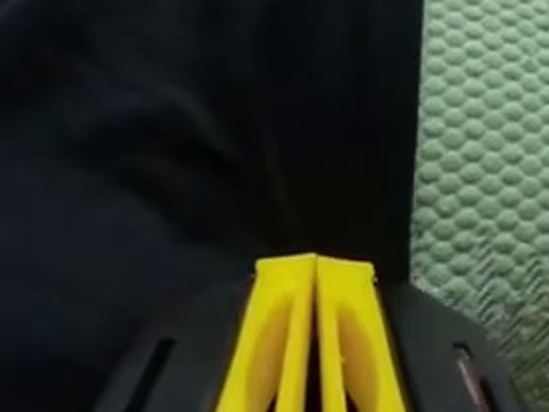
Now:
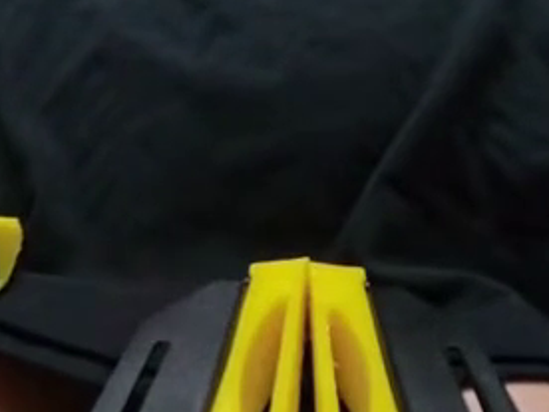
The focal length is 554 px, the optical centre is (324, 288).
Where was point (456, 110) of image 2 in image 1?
[31, 42]
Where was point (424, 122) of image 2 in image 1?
out of view
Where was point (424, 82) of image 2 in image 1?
[11, 8]
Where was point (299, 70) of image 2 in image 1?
out of view
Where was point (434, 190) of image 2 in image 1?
out of view
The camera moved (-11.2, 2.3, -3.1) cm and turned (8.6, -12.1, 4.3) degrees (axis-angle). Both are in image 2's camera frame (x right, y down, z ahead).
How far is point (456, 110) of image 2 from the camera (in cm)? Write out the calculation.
Match in image 1: (31, 42)
Lens distortion: too large to triangulate
Depth ≈ 20.5 cm
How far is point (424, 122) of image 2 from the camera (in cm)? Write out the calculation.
Match in image 1: out of view, so can't triangulate
Depth ≈ 20.3 cm
